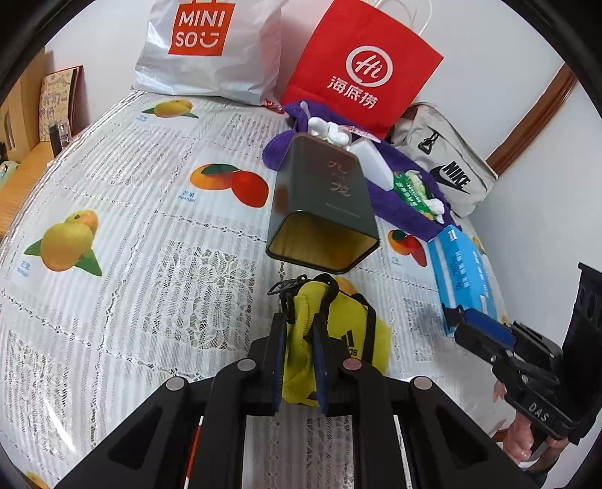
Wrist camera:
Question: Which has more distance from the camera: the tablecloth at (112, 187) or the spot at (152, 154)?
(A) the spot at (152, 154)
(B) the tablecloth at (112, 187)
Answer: A

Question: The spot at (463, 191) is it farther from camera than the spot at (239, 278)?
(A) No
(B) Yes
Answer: B

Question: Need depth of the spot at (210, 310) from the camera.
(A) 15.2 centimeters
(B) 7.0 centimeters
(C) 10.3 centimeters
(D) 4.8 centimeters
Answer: A

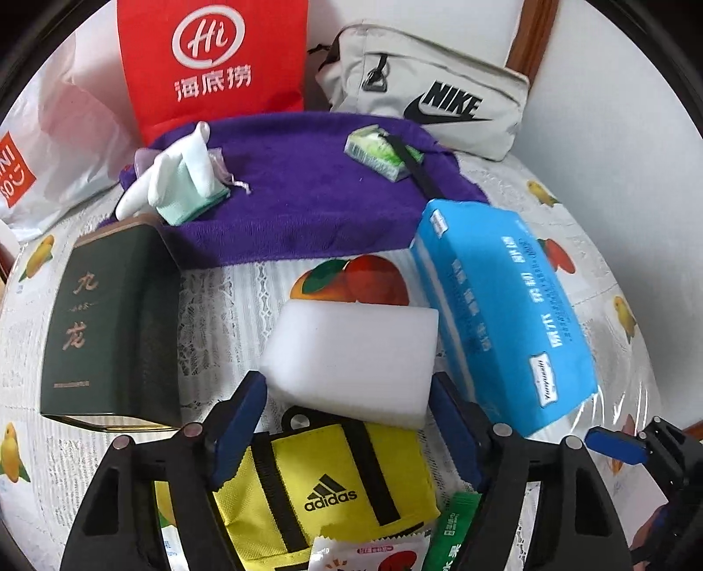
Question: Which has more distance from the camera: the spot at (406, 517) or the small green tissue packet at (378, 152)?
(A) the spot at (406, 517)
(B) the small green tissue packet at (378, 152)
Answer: B

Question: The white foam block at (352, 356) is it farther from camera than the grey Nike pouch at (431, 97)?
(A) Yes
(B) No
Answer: B

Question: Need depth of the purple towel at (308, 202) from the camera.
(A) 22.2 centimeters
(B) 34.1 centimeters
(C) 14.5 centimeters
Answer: A

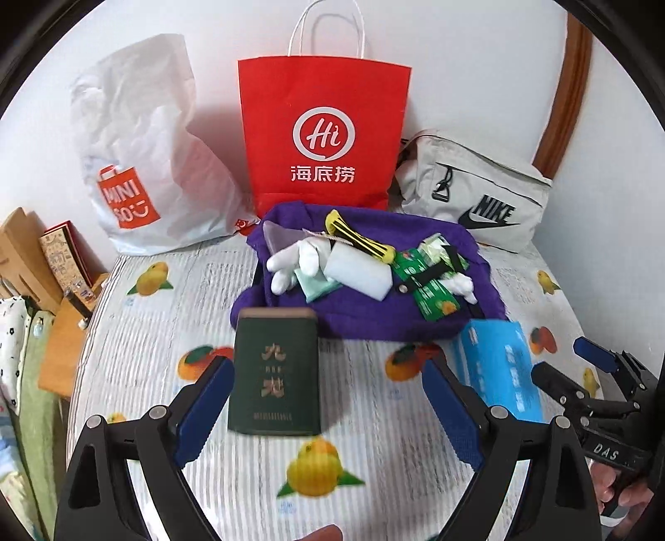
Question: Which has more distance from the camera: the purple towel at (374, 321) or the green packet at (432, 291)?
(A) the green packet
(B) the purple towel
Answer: A

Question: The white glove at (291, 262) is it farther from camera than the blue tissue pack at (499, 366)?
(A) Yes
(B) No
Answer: A

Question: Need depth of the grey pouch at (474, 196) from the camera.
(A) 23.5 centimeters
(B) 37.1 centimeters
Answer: B

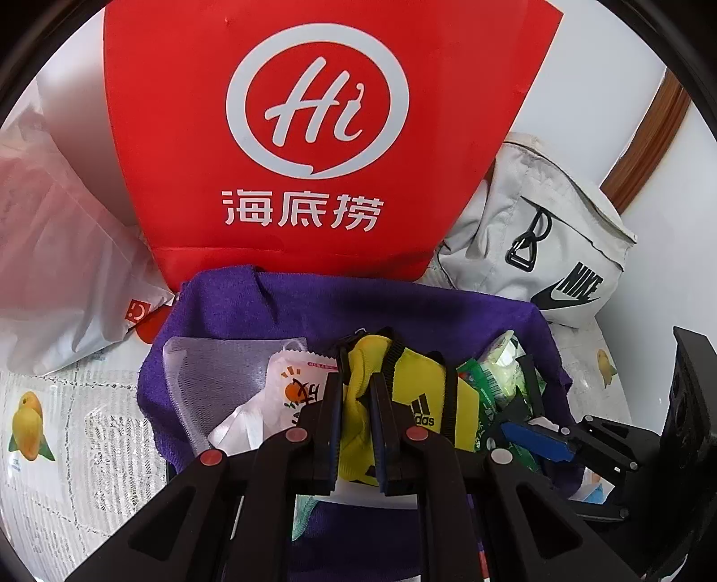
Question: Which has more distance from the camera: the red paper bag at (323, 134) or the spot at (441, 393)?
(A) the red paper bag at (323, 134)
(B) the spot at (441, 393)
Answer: B

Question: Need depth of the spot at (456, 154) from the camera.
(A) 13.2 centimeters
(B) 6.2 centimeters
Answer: A

